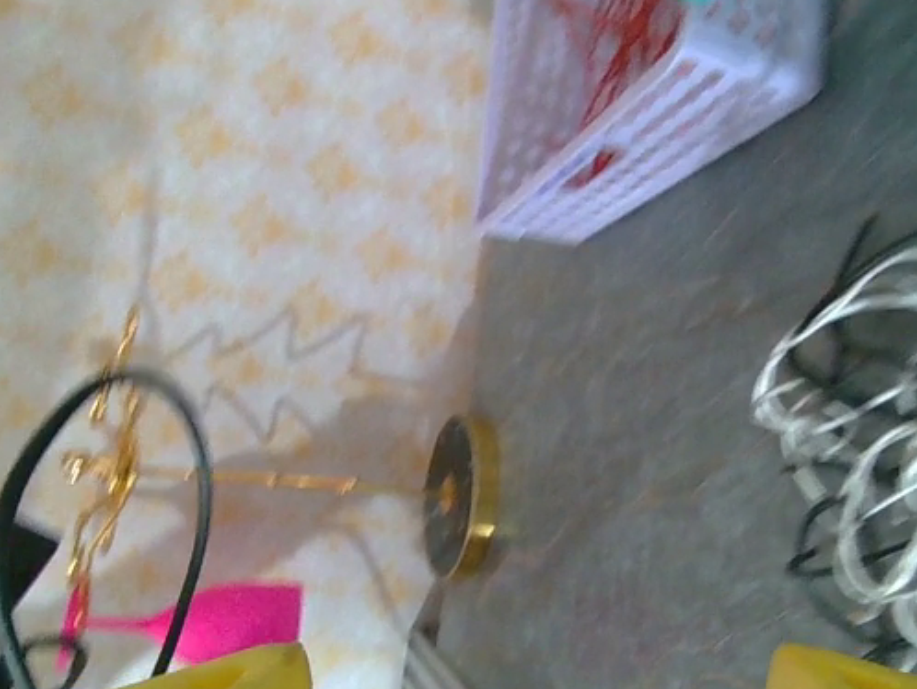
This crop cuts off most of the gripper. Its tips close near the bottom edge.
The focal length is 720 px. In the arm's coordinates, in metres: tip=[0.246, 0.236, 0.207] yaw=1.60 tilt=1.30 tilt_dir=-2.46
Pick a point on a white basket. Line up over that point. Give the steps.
White basket: pixel (741, 65)
Spot straight below the gripper: right of the picture
Gap right in the picture ≈ -0.074 m
Gap up in the picture ≈ 0.252 m
Picture right, in the arm's axes = (cos(yaw), sin(yaw)) = (cos(1.60), sin(1.60)) = (-0.029, 1.000)
Picture up, in the arm's axes = (-sin(yaw), cos(yaw)) = (-1.000, -0.029)
Move = gap right × picture right + gap up × picture up = -0.074 × (-0.029, 1.000) + 0.252 × (-1.000, -0.029) = (-0.250, -0.081) m
Goal = tip + move = (0.246, 0.236) + (-0.250, -0.081) = (-0.004, 0.155) m
Distance to move = √((-0.250)² + (-0.081)²) = 0.263 m
Lined up before moving (within 0.02 m)? 0.263 ≥ 0.02, so no
